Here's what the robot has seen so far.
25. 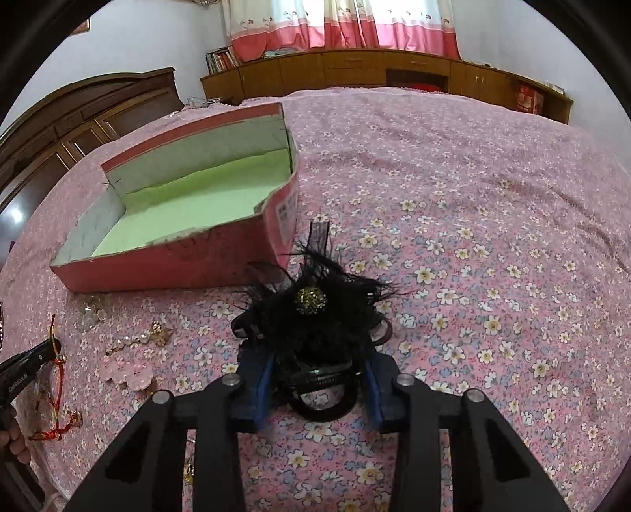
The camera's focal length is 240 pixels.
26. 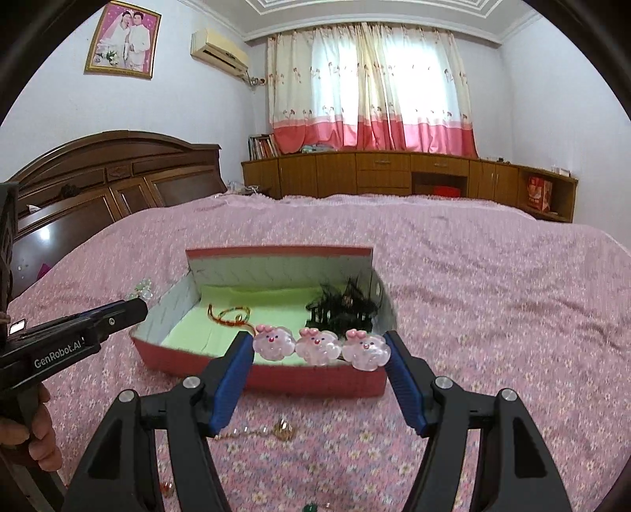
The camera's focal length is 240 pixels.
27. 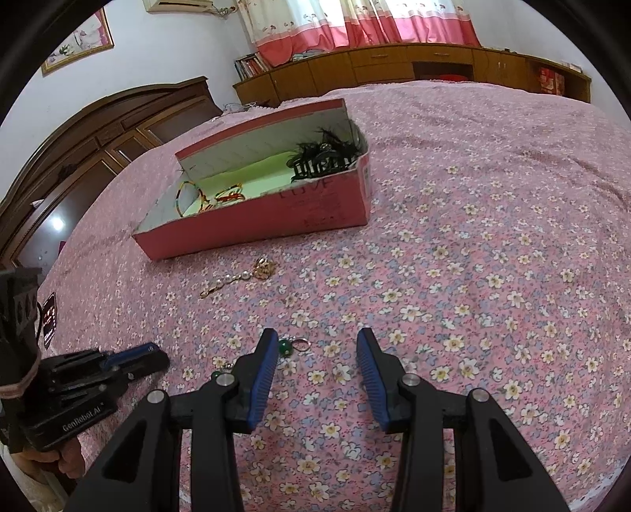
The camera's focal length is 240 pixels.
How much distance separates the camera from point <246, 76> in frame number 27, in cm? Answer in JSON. {"answer_cm": 177.9}
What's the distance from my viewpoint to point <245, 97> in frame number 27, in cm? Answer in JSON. {"answer_cm": 181.8}
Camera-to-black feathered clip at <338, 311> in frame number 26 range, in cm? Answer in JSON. {"answer_cm": 26.1}
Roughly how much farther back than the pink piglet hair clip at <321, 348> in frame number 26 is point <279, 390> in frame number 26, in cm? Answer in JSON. {"answer_cm": 9.1}
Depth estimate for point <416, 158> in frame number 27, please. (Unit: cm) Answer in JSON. {"answer_cm": 23.9}
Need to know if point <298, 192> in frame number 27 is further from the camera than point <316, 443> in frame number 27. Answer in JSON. {"answer": true}
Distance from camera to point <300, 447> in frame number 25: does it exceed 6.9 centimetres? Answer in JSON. {"answer": true}
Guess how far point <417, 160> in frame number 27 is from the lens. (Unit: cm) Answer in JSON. {"answer_cm": 23.4}
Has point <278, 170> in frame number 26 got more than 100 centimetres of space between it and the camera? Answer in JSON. {"answer": true}
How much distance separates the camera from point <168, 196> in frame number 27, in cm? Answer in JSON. {"answer_cm": 30.0}
